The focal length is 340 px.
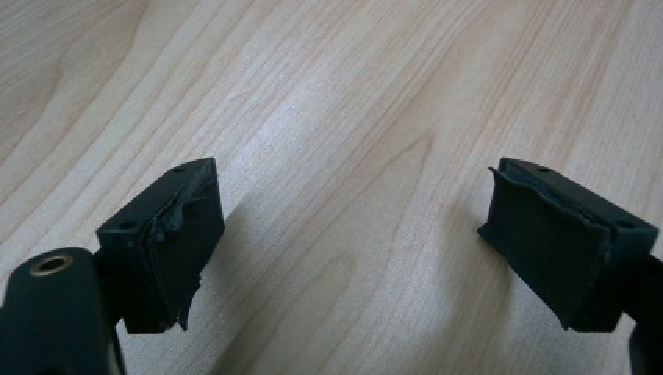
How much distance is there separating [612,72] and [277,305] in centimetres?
14.5

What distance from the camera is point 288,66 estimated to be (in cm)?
12.6

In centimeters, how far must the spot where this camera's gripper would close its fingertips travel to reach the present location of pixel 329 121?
3.1

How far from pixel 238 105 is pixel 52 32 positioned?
0.09 meters

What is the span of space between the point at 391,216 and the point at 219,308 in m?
0.06

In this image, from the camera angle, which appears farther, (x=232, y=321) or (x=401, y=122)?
(x=401, y=122)

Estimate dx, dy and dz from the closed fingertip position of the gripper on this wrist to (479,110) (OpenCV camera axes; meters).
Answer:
(0.041, -0.034, 0.005)

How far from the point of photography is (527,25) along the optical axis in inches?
5.32

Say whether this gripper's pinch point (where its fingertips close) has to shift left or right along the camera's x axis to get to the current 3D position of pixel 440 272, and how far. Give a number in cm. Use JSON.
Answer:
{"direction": "right", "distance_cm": 2.0}

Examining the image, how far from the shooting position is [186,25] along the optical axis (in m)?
0.14

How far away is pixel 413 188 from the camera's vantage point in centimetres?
10.5

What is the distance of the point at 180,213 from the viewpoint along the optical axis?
6.1 cm

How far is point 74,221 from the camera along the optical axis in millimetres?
101

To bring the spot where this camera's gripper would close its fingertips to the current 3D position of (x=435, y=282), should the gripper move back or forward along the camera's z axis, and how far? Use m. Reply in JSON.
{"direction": "back", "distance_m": 0.019}

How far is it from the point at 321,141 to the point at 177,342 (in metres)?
0.07

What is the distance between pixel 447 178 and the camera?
0.11 meters

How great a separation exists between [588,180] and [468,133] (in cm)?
4.0

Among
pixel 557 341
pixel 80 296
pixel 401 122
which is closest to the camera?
pixel 80 296

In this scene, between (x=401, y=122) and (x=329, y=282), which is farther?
(x=401, y=122)

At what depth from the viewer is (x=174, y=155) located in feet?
0.36

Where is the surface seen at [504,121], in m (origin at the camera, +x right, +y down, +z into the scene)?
(0.060, -0.023, 0.116)

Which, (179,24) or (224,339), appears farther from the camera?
(179,24)

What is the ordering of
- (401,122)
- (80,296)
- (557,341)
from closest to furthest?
(80,296) → (557,341) → (401,122)

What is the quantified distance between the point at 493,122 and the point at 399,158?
37 mm

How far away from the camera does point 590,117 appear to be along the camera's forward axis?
0.383ft

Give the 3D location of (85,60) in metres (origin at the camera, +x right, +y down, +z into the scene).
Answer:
(-0.093, -0.048, 0.127)

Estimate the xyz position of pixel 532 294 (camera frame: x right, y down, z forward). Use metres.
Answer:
(0.056, 0.030, 0.093)
